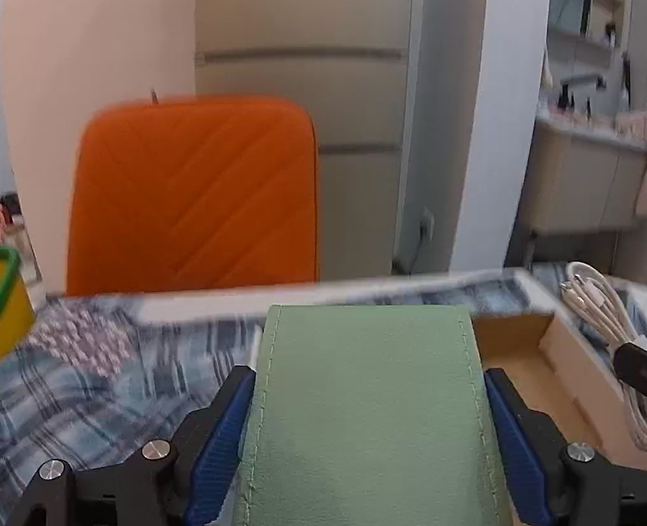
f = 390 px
dist the flat green leather pouch @ <373, 457> to the open cardboard box @ <556, 375>?
A: 48.1cm
B: 91.5cm
C: 25.3cm
Answer:
C
dist the point at <362, 51> to the point at <468, 232>?
A: 70.0cm
B: 134.3cm
C: 36.4cm
Answer:
A
dist the point at <176, 9> to the point at <461, 24>?
A: 96.2cm
B: 10.9cm
C: 22.5cm
D: 46.6cm
Answer:
A
dist the point at <358, 256> to the point at <419, 498>?
A: 47.9cm
B: 104.1cm
C: 226.3cm
Answer:
B
